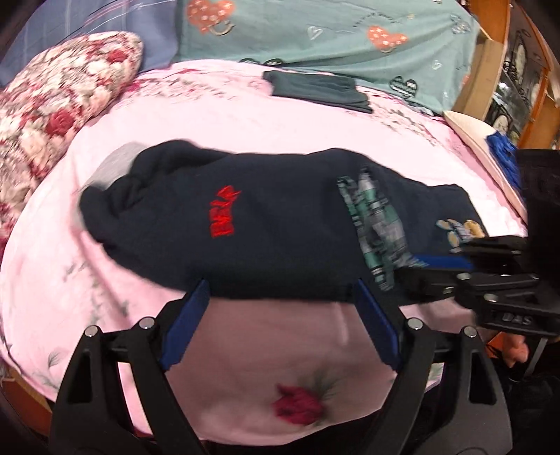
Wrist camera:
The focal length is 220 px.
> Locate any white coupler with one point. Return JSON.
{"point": null}
> Give a pixel on the pink bedsheet, and its distance along the optical axis in cm. Return JSON.
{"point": [245, 116], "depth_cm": 33.2}
> Which is the far one, the spot at pixel (111, 278) or the folded dark green garment near (315, 91)? Return JSON.
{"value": "folded dark green garment near (315, 91)"}
